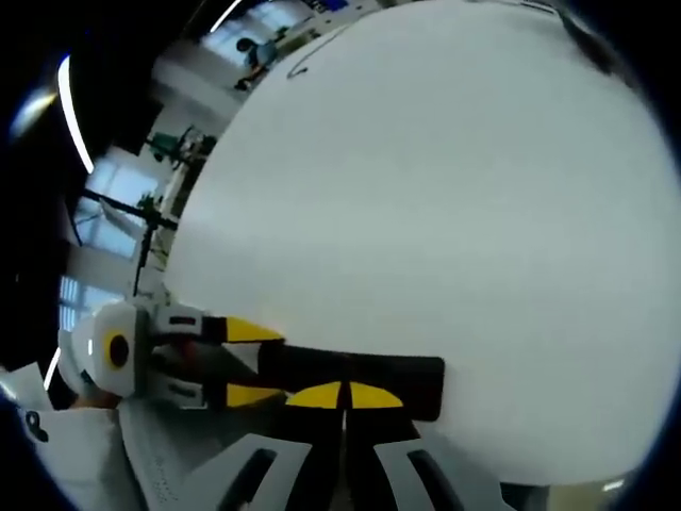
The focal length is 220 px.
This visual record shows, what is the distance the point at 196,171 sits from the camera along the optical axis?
1717 millimetres

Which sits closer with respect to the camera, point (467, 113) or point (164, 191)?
point (467, 113)

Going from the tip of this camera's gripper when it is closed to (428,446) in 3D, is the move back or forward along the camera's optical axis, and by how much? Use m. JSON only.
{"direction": "back", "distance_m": 0.077}

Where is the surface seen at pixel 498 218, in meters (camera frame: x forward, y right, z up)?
(0.115, 0.098, 0.035)

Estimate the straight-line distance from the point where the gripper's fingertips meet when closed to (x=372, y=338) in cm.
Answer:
2.4

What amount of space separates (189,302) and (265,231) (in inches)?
10.27

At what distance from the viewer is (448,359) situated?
115 mm

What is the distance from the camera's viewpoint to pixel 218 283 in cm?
29.8

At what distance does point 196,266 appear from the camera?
385 millimetres

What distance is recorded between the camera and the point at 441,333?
122 mm

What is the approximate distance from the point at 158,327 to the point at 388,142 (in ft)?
0.794

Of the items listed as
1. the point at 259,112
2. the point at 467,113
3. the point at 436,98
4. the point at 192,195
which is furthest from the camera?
the point at 192,195

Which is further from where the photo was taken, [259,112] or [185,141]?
[185,141]

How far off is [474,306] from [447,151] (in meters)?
0.119

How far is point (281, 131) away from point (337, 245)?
11.08 inches

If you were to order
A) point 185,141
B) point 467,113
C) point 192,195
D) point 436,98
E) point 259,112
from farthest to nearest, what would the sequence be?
point 185,141 > point 192,195 > point 259,112 > point 436,98 > point 467,113

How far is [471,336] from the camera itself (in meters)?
0.110

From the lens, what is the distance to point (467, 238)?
125 mm

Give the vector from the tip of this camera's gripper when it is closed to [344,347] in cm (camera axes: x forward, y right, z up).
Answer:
(2.8, -1.0, 0.2)

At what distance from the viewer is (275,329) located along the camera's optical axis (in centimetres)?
20.1

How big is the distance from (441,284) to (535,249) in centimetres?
6.7

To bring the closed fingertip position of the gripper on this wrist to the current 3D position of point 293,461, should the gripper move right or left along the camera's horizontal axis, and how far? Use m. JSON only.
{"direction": "left", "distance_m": 0.025}

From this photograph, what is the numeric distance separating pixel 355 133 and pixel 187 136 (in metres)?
2.411

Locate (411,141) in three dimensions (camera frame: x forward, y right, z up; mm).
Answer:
(167, 60, 117)

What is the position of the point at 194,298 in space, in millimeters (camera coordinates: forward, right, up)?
(354, -278, -47)

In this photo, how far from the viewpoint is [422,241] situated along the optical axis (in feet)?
0.467

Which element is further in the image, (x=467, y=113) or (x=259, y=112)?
(x=259, y=112)
